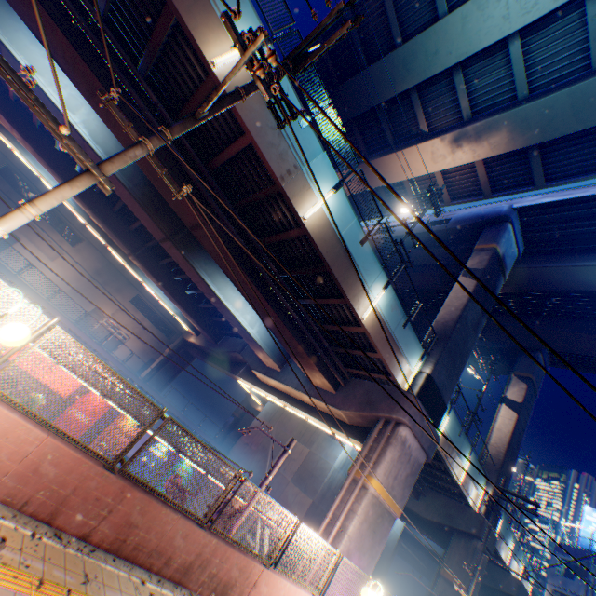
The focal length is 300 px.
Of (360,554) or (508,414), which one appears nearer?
(360,554)

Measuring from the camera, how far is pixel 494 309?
2856 cm

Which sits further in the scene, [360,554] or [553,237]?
[553,237]

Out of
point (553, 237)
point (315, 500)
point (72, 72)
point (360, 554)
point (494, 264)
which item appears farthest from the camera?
point (315, 500)

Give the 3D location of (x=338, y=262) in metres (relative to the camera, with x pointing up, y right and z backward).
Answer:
(1.42, 1.60, -11.80)

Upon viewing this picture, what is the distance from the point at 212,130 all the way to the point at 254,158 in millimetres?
1839

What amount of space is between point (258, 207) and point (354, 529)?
13619 millimetres

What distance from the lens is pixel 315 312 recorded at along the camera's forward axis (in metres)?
15.2

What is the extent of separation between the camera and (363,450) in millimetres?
13766

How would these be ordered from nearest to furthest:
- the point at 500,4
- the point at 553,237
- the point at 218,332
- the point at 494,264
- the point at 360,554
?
the point at 360,554
the point at 500,4
the point at 494,264
the point at 553,237
the point at 218,332

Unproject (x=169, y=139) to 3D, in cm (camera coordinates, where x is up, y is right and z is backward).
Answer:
(264, -214, -495)

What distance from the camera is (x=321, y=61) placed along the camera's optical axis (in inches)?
855

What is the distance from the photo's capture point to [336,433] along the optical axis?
17375 mm

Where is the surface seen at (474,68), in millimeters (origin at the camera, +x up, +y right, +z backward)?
(12891, 9910, -16734)

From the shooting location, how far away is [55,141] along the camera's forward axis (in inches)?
853

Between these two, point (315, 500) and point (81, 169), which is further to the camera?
point (315, 500)

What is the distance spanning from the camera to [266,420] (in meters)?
33.0

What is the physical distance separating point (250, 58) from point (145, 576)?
28.5ft

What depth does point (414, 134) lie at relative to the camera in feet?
68.7

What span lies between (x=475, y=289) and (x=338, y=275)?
37.2 feet

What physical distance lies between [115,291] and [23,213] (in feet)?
148

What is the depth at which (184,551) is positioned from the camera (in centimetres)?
609

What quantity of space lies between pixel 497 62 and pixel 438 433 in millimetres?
19984
